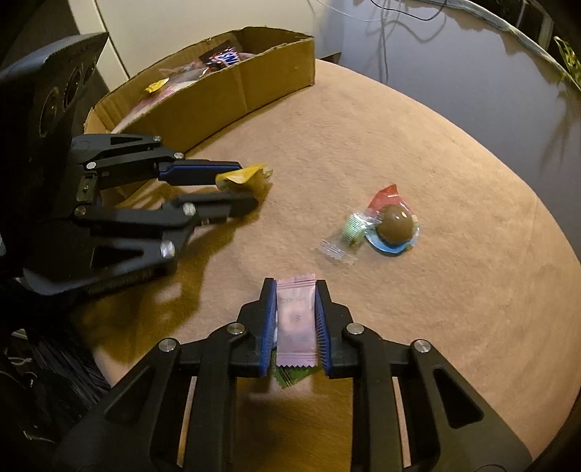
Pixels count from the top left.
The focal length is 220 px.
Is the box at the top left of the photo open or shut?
Open
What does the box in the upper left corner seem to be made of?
Cardboard
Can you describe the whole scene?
Black robot grippers are working over a tan tabletop with a rounded edge. One in the foreground is at a pale pink packet, and another at the left is by a yellow item. A few small wrapped items lie on the table, and a box with more packets inside stands at the top left.
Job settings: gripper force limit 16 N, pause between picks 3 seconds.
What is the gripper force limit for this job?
16 N
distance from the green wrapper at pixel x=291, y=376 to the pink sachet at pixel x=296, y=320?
3.7 cm.
